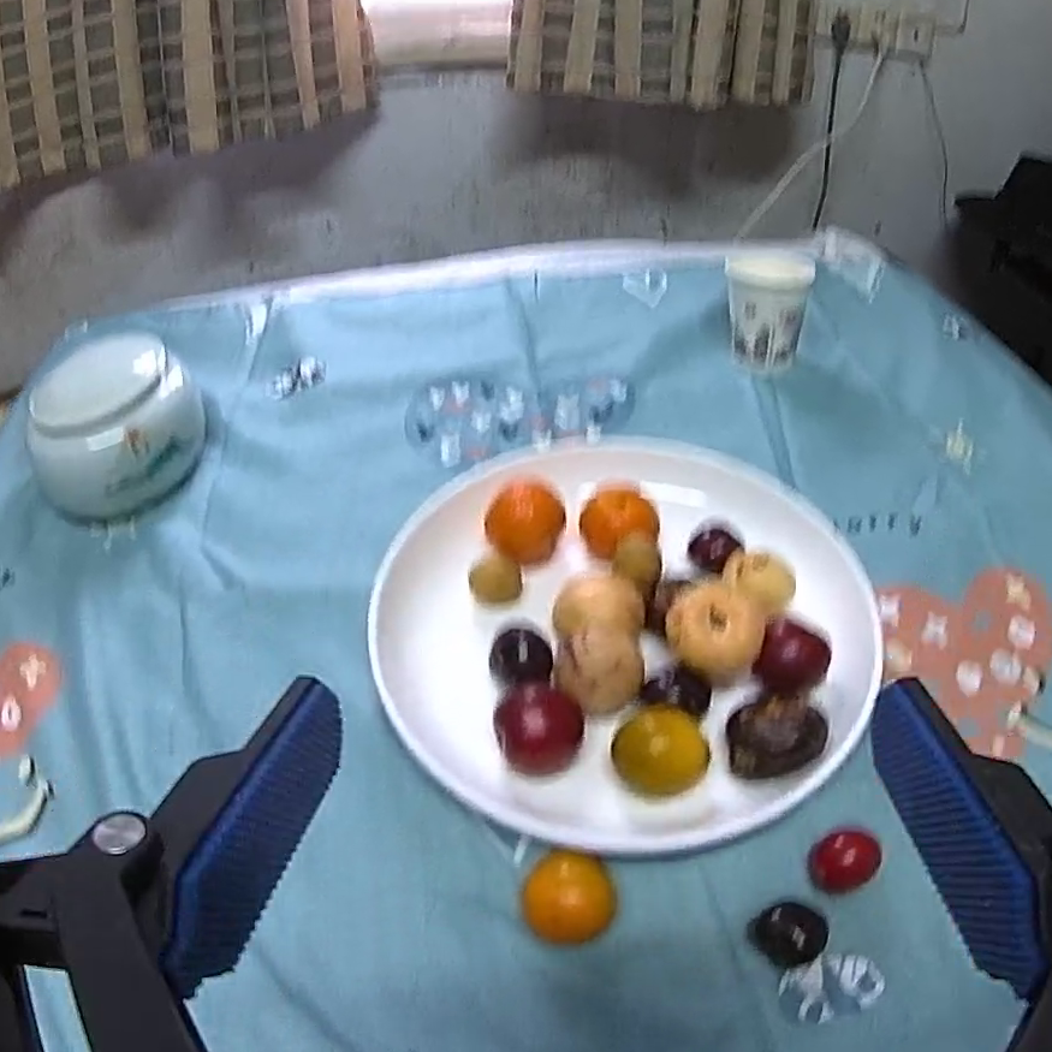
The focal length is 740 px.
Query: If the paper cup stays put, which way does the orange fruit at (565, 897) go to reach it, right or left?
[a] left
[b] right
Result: [b]
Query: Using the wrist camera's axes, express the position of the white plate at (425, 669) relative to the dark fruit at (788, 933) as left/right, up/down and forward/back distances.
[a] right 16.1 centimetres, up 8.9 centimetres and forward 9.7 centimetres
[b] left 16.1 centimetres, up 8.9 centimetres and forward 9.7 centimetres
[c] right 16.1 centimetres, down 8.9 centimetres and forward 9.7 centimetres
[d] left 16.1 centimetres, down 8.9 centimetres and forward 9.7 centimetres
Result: [b]
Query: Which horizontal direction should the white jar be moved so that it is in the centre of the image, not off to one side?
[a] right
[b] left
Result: [a]
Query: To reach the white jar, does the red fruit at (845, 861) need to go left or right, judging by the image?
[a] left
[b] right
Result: [a]
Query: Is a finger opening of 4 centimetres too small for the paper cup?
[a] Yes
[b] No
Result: [a]
